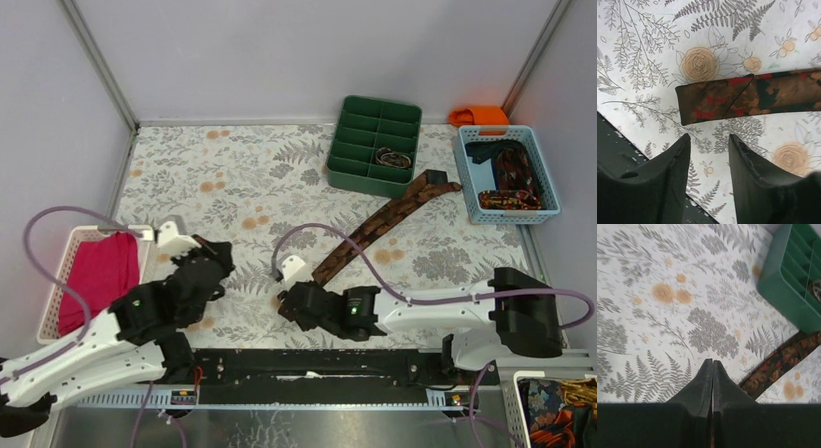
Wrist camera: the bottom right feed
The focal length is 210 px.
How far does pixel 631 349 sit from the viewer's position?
1.082 ft

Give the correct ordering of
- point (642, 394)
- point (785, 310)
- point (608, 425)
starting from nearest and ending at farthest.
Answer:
point (608, 425)
point (642, 394)
point (785, 310)

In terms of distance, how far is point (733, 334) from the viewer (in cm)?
45.3

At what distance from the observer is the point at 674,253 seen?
1.393 ft

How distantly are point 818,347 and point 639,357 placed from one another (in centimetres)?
53.2

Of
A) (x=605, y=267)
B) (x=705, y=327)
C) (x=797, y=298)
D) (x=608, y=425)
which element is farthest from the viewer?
(x=797, y=298)

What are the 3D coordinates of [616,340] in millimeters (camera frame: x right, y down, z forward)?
(-138, 7, 322)

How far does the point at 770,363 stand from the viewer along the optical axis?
0.469 meters

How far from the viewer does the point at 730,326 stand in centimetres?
45.5

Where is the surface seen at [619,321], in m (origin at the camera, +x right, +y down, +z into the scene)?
(-0.137, -0.022, 0.332)

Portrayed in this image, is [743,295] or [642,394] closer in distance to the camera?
[642,394]

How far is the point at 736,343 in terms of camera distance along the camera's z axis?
0.450 metres

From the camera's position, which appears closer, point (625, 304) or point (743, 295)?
point (625, 304)

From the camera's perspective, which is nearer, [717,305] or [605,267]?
[605,267]

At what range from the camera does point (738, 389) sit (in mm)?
94

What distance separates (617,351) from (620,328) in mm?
37

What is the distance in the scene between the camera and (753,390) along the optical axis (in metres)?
0.421

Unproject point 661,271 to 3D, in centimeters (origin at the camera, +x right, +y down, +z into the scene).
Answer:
(-8.7, -11.9, 39.7)

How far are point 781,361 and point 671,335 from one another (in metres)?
0.272

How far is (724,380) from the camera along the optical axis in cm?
10.5

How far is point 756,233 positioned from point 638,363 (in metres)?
0.502

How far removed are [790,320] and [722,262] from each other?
0.793ft

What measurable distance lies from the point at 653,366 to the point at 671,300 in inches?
4.99
